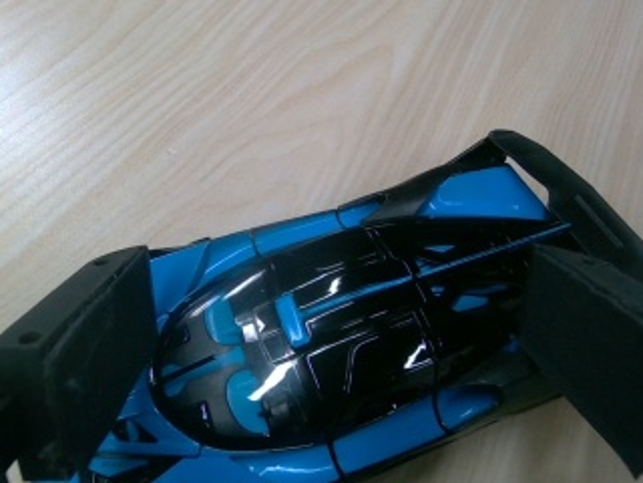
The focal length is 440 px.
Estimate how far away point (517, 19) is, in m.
0.219
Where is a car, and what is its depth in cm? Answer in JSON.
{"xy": [340, 357], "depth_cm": 8.9}
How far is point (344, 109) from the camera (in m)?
0.177
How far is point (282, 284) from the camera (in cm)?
9.8
